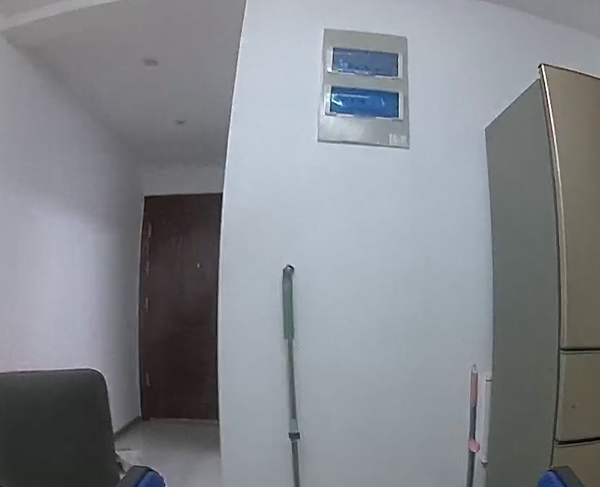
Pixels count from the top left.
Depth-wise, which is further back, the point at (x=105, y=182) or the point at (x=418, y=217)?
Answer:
The point at (x=105, y=182).
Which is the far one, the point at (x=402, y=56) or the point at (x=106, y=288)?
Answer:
The point at (x=106, y=288).
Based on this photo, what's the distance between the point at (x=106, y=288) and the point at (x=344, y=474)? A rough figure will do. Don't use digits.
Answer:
Two hundred sixty-eight centimetres.
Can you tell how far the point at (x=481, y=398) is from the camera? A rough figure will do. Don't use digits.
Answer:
One hundred forty-one centimetres.
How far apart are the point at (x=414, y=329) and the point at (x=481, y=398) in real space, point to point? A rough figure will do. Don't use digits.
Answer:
Thirty-six centimetres.
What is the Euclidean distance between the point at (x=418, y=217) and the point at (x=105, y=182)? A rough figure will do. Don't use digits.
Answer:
Two hundred sixty-eight centimetres.
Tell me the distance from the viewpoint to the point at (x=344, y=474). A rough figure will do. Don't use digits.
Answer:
One hundred thirty-six centimetres.
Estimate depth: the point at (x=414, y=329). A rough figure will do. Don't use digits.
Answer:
One hundred forty-five centimetres.
